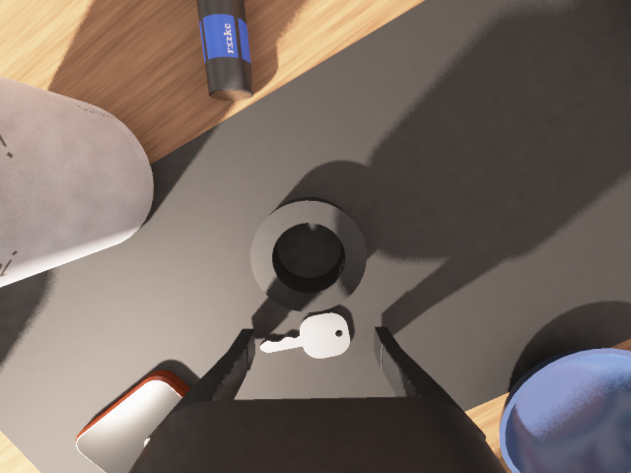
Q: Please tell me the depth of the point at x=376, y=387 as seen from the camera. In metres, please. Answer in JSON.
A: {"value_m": 0.161}
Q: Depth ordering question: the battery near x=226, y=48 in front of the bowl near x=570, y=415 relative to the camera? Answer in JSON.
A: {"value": true}
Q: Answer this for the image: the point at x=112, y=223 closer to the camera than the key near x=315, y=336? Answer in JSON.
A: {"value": true}
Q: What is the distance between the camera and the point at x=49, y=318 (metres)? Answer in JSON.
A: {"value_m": 0.150}
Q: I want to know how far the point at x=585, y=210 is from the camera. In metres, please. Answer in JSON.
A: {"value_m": 0.141}
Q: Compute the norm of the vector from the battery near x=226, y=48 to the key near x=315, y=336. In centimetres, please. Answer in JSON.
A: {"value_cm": 13.5}
